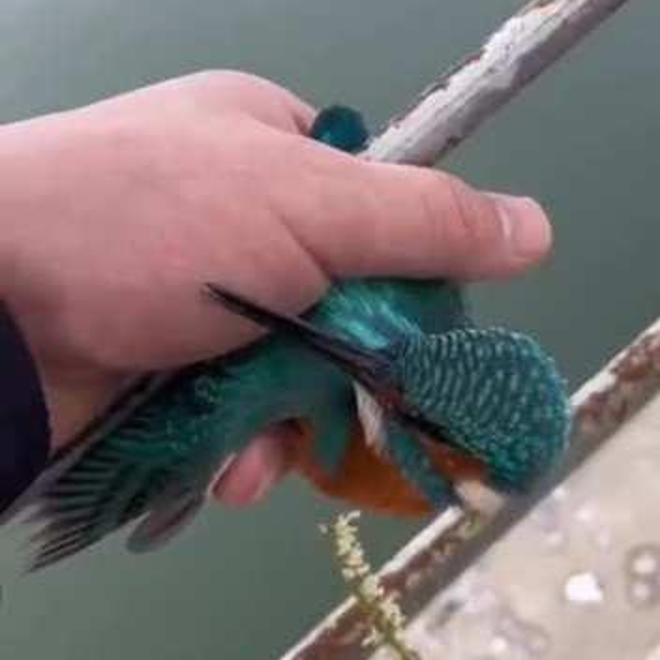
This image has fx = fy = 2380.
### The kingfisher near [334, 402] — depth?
53.4 cm

